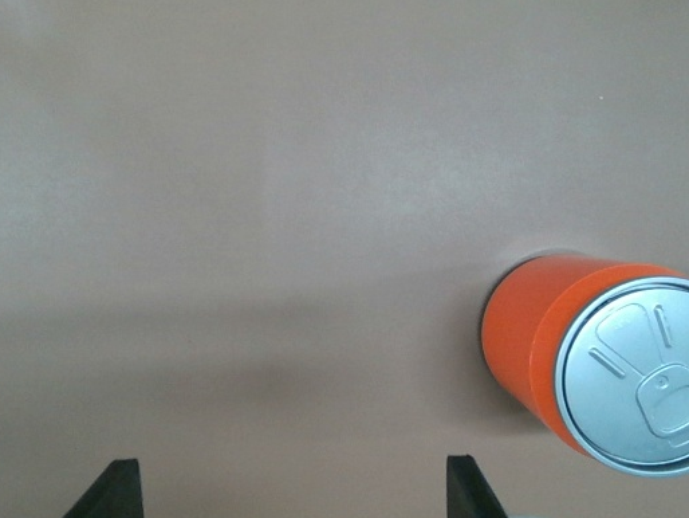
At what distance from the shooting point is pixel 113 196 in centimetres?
61.7

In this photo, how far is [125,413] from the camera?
63.5 centimetres

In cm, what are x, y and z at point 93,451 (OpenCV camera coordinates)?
(-32.0, 24.5, 63.9)

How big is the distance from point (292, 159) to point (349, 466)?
1.253ft

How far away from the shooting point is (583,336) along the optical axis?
421mm

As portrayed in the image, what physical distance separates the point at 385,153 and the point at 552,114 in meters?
0.197

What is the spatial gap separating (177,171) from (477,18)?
390 millimetres

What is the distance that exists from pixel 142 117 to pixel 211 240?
0.166 metres

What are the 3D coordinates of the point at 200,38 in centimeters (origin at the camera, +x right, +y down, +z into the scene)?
(-16.8, -25.7, 60.5)

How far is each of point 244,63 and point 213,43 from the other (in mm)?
43

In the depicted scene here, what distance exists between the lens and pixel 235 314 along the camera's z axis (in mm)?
626

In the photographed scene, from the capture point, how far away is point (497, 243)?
0.618 meters

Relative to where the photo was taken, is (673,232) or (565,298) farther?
(673,232)

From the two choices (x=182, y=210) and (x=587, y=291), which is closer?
(x=587, y=291)

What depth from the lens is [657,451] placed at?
0.429m

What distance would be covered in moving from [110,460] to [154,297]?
22.0cm

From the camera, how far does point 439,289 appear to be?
2.040 feet

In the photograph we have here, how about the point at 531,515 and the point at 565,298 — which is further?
the point at 531,515

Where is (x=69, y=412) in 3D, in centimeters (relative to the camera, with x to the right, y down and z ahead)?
(-34.8, 19.4, 63.5)

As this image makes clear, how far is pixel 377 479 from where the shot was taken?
2.094 feet

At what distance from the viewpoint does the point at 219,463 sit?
639mm
